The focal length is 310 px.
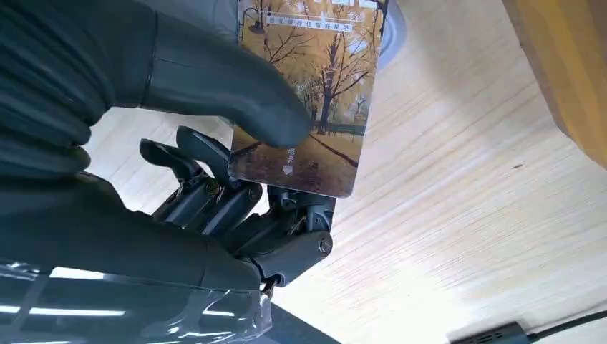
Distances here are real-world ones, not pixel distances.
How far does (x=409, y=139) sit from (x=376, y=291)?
0.147 metres

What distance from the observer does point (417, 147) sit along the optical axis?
0.183 meters

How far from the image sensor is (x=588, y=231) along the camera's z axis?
22.4cm

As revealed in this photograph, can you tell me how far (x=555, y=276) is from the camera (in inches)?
9.94

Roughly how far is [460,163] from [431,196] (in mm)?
28

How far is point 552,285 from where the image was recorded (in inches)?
10.18

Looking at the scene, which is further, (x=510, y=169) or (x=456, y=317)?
(x=456, y=317)

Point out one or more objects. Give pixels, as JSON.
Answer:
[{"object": "card", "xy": [308, 94]}]

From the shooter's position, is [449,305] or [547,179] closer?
[547,179]

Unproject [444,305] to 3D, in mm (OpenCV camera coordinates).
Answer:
(126, 117, 274)

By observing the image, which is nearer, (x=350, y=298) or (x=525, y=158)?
(x=525, y=158)

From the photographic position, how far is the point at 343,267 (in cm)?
24.7

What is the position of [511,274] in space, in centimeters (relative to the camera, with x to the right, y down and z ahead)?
(17.0, 8.2, 25.1)

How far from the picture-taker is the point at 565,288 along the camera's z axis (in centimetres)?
26.1

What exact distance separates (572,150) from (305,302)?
8.81 inches

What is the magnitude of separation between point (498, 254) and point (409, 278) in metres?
0.070

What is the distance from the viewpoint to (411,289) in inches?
10.30

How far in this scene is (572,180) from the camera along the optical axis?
19.8cm
